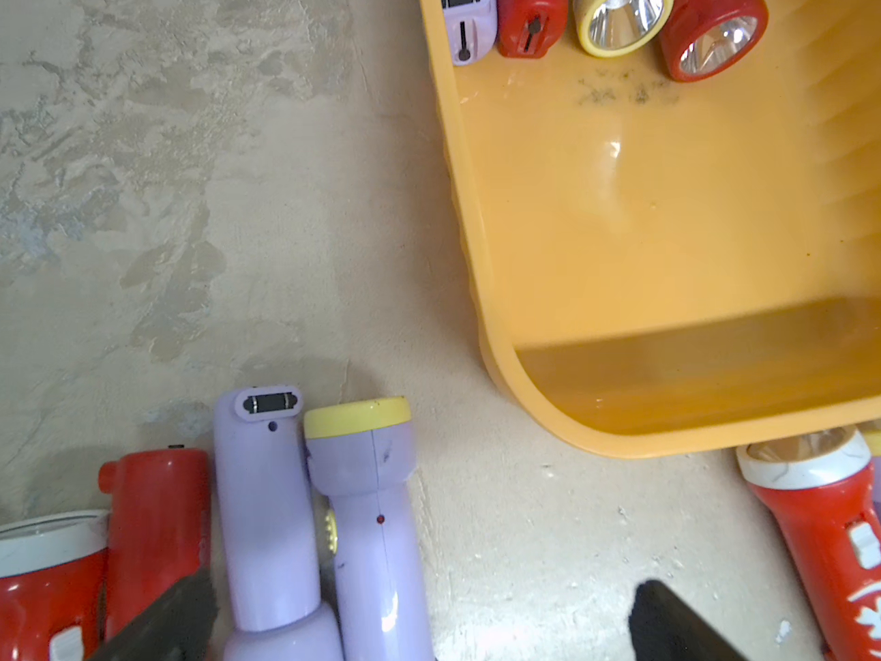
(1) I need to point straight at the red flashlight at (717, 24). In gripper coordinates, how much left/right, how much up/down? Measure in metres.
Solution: right by 0.145, then up by 0.120
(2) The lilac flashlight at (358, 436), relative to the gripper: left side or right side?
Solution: left
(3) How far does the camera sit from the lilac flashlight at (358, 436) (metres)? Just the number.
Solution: 0.175
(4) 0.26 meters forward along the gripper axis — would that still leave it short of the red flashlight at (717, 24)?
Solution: nope
